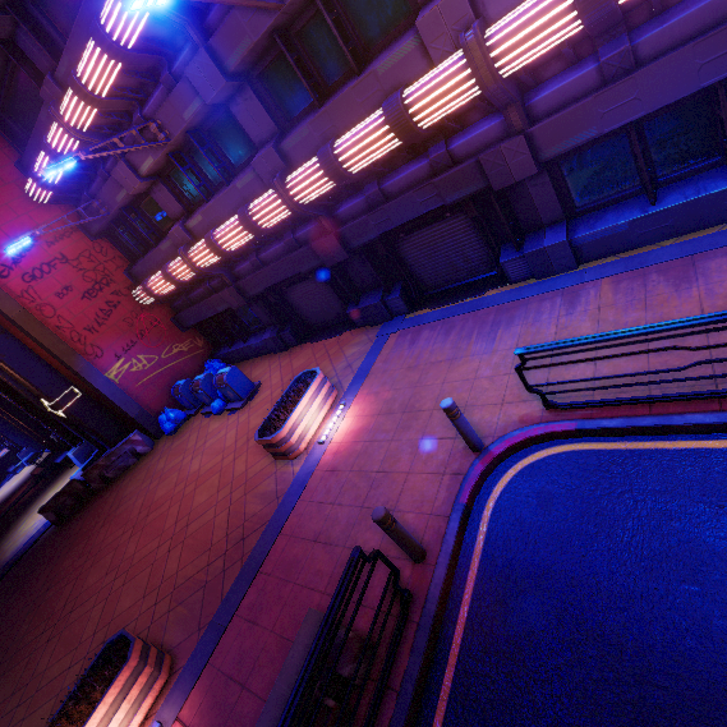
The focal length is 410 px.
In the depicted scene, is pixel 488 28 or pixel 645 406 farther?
pixel 488 28

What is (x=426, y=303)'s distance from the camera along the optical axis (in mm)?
11326

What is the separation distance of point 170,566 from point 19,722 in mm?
3579

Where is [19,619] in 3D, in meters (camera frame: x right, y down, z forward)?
(-9.37, 6.94, 11.57)

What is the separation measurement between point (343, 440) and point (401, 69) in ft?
24.0

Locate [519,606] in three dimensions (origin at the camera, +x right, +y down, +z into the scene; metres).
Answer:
(1.79, 2.77, 4.78)

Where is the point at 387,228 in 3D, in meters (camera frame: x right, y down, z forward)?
(0.60, -3.31, 9.81)

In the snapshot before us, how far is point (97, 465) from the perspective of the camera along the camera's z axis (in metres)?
15.4

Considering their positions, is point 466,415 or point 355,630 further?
point 466,415

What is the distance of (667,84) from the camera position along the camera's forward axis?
5.99 m

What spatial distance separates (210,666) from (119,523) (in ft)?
25.2

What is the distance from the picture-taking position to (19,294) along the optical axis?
13677 mm

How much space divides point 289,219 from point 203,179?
313cm

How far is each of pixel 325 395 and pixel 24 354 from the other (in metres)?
12.7

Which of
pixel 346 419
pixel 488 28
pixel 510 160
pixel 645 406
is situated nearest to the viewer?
pixel 645 406

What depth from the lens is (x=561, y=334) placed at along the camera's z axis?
24.0 feet

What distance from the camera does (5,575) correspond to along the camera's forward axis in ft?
48.4

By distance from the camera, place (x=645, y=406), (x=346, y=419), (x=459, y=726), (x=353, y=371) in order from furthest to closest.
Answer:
(x=353, y=371), (x=346, y=419), (x=645, y=406), (x=459, y=726)

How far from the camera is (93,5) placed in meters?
8.84

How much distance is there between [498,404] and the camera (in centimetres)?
697

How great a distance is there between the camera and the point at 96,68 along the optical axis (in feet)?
30.6

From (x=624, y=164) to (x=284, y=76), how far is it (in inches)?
290
